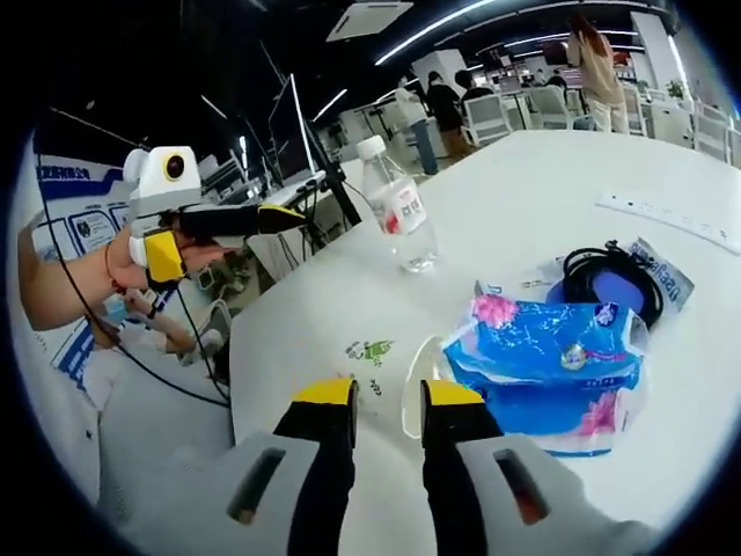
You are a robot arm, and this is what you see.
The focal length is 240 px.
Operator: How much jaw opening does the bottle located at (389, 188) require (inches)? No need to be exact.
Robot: 2 in wide.
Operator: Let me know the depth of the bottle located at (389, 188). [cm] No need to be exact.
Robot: Depth: 25 cm.
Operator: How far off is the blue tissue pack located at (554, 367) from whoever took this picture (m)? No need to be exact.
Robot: 0.11 m from the camera.
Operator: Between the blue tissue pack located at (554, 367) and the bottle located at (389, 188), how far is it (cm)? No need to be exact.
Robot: About 23 cm, straight-line.
